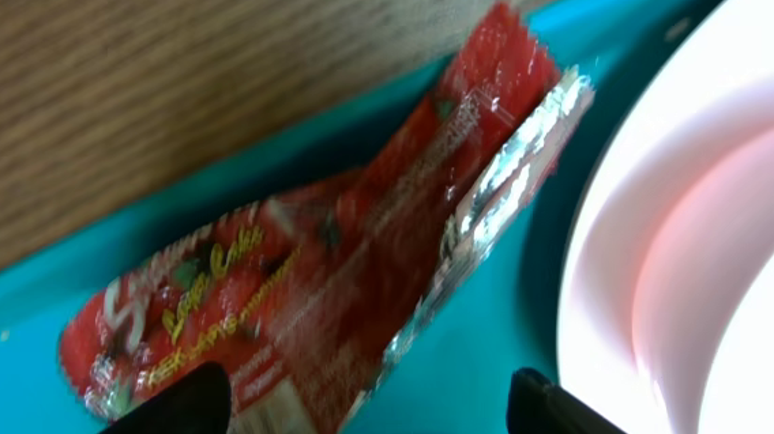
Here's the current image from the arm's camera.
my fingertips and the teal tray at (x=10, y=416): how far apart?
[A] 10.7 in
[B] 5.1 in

[B] 5.1 in

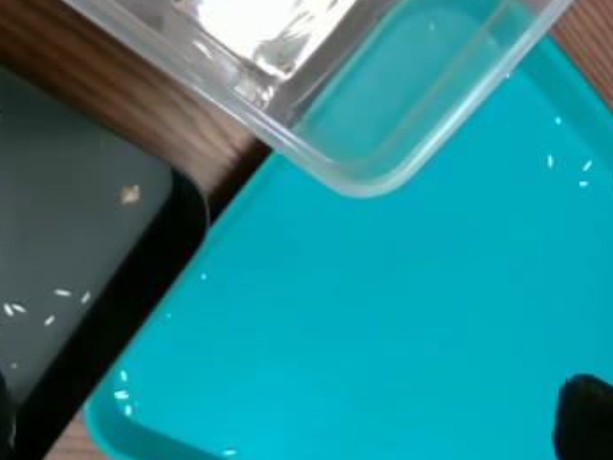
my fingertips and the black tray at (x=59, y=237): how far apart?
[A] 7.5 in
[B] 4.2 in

[A] 7.5 in

